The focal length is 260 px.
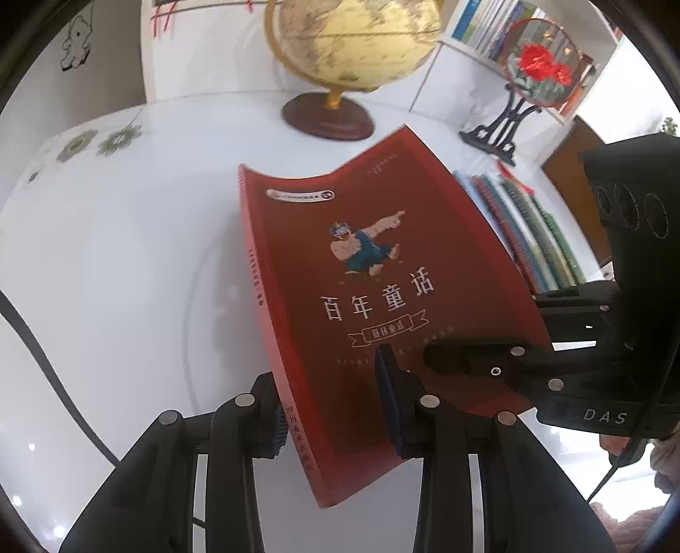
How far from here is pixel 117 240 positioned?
0.175 meters

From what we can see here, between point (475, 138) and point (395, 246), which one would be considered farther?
point (475, 138)

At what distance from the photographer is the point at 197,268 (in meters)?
0.187

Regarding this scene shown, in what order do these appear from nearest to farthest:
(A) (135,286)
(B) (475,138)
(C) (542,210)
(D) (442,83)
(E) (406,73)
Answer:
1. (A) (135,286)
2. (E) (406,73)
3. (C) (542,210)
4. (D) (442,83)
5. (B) (475,138)

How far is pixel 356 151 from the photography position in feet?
1.005

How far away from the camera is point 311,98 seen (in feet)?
1.048

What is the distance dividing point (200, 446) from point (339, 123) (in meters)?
0.364

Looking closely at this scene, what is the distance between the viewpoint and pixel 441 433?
6.1 centimetres

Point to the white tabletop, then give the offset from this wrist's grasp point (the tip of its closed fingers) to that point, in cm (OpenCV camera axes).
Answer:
(126, 263), offset (-18.0, -5.2, 3.9)

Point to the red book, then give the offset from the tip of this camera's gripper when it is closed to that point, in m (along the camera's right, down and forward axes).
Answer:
(374, 306), offset (0.023, -0.021, 0.028)

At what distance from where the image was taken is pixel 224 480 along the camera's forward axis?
1.76 inches

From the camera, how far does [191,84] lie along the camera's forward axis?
0.949 feet

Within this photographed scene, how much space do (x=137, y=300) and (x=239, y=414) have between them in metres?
0.158

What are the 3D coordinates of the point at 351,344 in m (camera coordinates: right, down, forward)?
(0.008, 0.035, 0.150)

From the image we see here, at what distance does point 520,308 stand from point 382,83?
28.1 cm

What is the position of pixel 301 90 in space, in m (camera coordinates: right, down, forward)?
(-0.063, -0.334, 0.361)

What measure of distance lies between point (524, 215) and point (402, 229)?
0.774 ft

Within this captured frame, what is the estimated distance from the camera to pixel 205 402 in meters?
0.144

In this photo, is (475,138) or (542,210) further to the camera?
(475,138)

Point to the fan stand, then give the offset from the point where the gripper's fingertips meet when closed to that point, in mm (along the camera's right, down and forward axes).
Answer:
[510, 127], offset (372, -370, 264)

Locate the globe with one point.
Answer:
[352,37]
